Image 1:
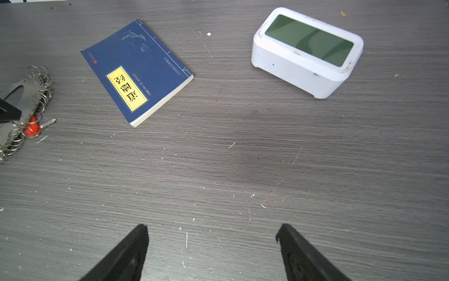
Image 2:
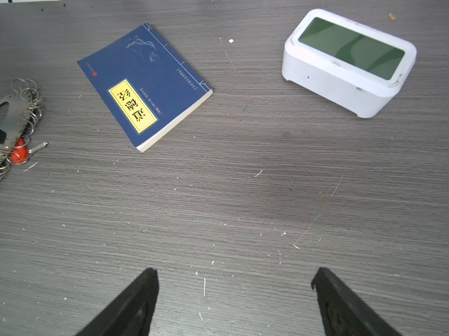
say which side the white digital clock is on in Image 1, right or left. Right.
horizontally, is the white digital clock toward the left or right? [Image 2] Right.
